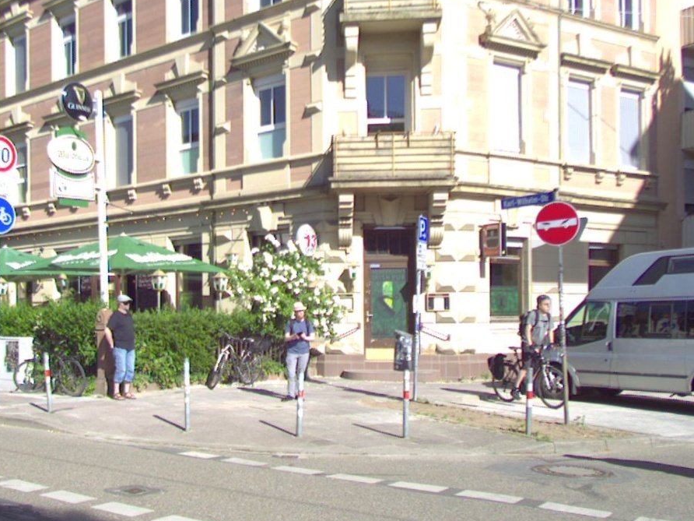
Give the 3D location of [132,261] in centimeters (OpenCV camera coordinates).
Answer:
(-489, 0, 1725)

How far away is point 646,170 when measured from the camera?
74.2ft

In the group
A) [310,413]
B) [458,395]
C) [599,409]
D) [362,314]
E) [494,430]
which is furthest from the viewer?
[362,314]

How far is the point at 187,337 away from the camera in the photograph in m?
14.7

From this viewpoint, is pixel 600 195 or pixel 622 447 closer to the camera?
pixel 622 447

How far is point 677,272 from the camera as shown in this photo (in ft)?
46.5

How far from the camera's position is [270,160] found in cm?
1938

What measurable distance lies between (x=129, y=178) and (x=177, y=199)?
2353 millimetres

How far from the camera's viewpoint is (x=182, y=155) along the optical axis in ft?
69.5

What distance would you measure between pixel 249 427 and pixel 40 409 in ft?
12.5

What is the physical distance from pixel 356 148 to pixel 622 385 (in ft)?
22.7

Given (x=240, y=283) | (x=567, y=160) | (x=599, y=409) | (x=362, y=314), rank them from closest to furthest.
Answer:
(x=599, y=409), (x=240, y=283), (x=362, y=314), (x=567, y=160)

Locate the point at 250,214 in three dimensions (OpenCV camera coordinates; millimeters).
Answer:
(-2390, -1110, 19145)

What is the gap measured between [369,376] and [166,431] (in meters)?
7.62

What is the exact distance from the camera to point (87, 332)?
13.5 metres

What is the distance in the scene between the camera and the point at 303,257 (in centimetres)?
1755

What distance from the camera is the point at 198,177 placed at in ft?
66.3

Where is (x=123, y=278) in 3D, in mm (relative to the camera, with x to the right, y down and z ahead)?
(-5484, 408, 18526)

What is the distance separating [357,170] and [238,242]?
4004mm

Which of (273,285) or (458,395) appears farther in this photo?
(273,285)

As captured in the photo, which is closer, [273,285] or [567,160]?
[273,285]

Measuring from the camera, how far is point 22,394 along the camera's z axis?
1380cm

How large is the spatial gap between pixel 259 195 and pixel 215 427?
936cm
